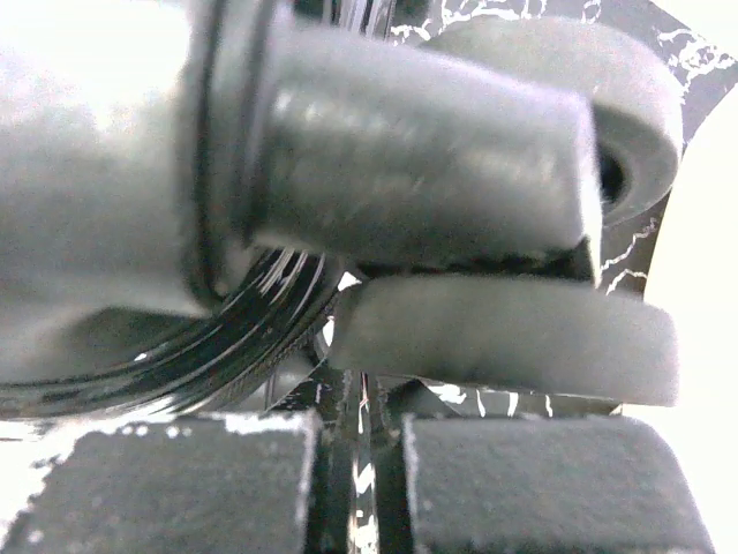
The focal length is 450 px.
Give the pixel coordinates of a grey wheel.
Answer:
(507,329)

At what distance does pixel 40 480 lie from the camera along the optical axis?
0.03 m

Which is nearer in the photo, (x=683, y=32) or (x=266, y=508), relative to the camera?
(x=266, y=508)

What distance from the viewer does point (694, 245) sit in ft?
1.01

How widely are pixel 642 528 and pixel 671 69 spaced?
475 mm

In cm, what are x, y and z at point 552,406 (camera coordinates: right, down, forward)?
(10.5, 7.3, 26.3)

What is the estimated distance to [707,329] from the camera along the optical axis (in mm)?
293

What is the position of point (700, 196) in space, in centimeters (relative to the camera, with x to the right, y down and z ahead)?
(23.7, -6.2, 32.4)

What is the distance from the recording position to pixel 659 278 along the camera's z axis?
0.30 m

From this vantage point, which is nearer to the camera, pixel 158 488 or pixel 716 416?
pixel 158 488

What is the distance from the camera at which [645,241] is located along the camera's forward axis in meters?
0.32

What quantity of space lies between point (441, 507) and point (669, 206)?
367mm

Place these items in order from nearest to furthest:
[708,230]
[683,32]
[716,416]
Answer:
[716,416]
[708,230]
[683,32]

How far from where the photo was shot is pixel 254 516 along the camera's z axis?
0.03 meters

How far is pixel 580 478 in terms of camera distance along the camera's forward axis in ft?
0.10

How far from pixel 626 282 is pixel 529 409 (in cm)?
11.8

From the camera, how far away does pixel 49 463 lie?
33 mm

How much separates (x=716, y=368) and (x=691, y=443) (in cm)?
5.5
